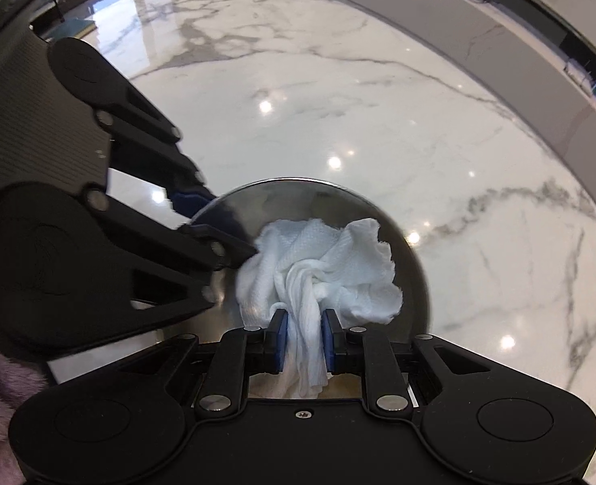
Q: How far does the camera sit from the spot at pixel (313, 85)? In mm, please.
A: 288 millimetres.
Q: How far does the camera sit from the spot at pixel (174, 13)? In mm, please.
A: 356 millimetres.
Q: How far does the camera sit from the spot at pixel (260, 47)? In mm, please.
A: 313 millimetres.
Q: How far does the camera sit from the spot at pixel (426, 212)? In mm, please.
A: 237 millimetres.
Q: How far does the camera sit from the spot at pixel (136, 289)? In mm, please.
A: 83 millimetres.
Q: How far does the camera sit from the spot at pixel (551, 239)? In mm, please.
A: 241 millimetres.
